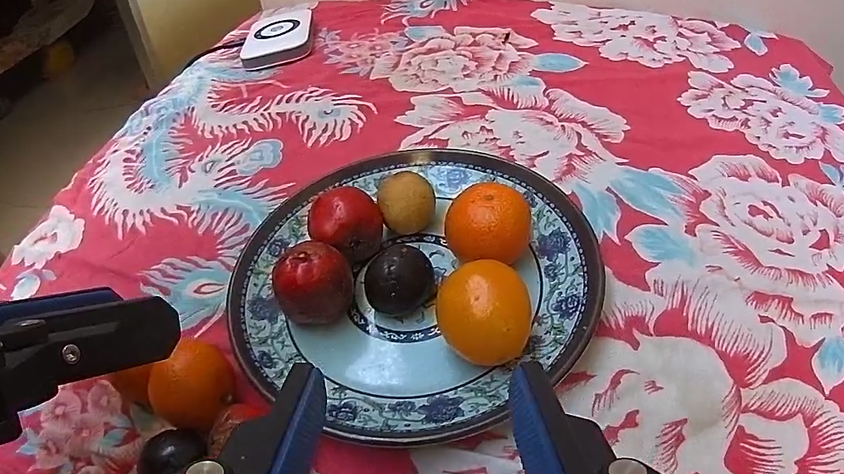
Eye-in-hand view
If the gripper fingers can only open to 0.038 m, is the dark plum narrow enough to fit between them? (Y/N)
Y
For the dark plum at (x=400, y=278) to reach the location of the blue-patterned plate at (x=419, y=409), what distances along the camera's left/right, up/down and forward/back are needed?
0.007 m right; 0.042 m down; 0.022 m back
From the small yellowish fruit at (x=407, y=201), which vertical direction in the image leads to the dark plum? Say up or down.
Down
Does the small yellowish fruit at (x=407, y=201) measure wider than 0.0099 m? (Y/N)
Y
